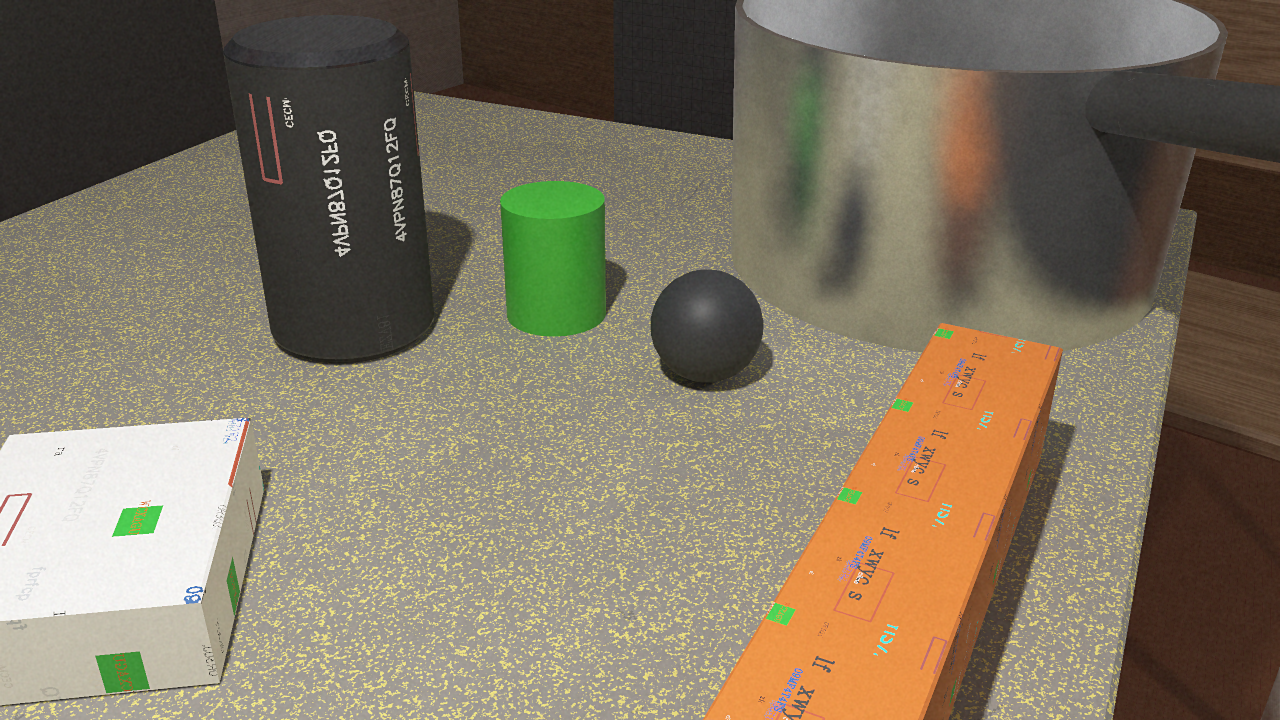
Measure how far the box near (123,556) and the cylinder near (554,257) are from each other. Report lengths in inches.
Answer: 8.2 inches
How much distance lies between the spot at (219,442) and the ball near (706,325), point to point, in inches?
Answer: 6.7 inches
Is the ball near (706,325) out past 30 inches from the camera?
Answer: no
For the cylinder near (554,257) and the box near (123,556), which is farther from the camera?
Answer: the cylinder
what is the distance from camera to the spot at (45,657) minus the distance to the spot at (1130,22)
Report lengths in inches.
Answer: -9.6 inches
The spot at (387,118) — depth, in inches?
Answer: 16.5 inches
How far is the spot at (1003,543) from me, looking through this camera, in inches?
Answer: 13.0 inches
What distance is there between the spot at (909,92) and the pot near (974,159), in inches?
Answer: 1.4 inches
